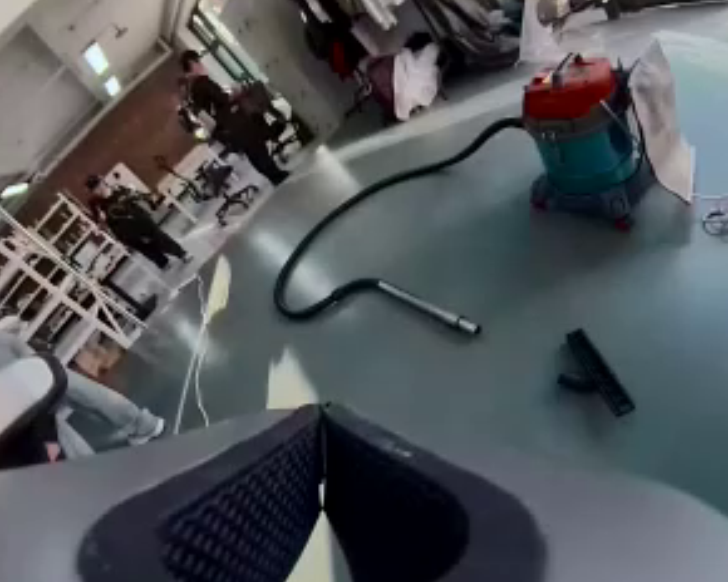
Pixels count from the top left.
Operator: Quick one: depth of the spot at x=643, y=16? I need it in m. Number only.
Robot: 1.46
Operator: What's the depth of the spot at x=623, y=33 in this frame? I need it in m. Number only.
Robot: 1.49
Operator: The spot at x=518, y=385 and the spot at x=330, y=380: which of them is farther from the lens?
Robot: spot at x=330, y=380
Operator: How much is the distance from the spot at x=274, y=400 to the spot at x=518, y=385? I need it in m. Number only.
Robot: 0.91
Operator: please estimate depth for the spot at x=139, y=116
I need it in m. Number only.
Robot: 5.72
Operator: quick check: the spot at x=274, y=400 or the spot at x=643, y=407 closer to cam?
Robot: spot at x=643, y=407
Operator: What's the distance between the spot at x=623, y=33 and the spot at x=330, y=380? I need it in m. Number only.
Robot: 2.18
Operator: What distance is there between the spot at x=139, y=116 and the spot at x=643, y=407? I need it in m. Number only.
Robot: 7.63
